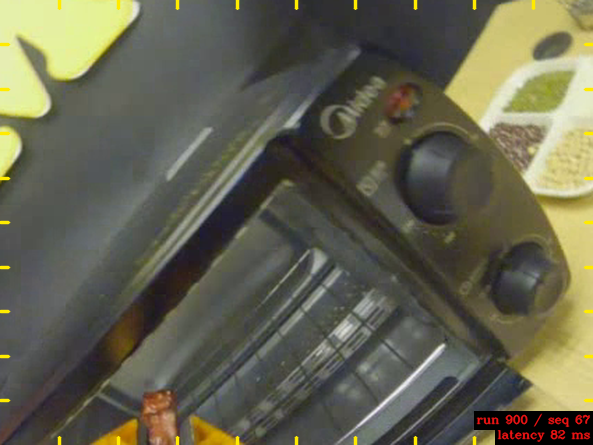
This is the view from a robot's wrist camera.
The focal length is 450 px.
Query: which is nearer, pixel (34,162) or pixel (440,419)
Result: Pixel (440,419)
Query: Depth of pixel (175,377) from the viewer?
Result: 388 millimeters
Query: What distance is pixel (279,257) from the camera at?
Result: 403 millimeters
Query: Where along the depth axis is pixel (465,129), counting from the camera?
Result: 161 millimeters
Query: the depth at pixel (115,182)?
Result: 490 millimeters
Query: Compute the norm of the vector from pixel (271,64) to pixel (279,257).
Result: 296 millimeters
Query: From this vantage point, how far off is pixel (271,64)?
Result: 539 millimeters
